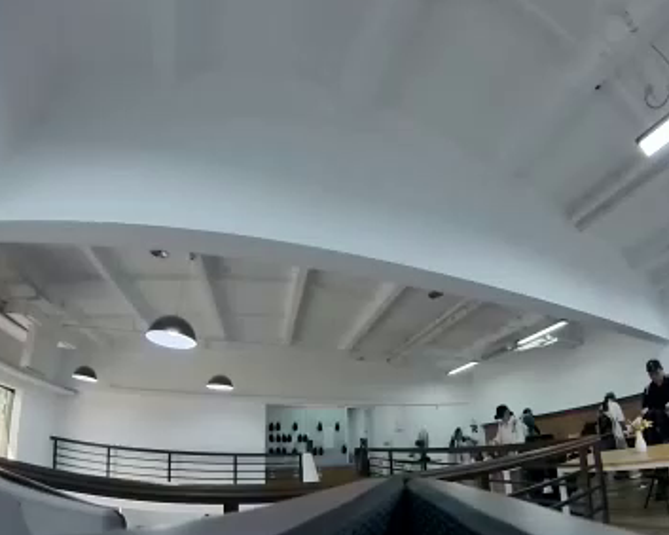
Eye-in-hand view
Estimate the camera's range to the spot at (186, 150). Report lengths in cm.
About 187.4 cm
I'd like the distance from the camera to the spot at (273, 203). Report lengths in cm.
About 179.6 cm
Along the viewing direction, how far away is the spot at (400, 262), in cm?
About 178.3 cm
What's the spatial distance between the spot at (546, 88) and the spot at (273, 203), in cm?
About 245.5 cm
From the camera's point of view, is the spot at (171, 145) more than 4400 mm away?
Nope
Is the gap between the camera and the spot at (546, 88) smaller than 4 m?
Yep
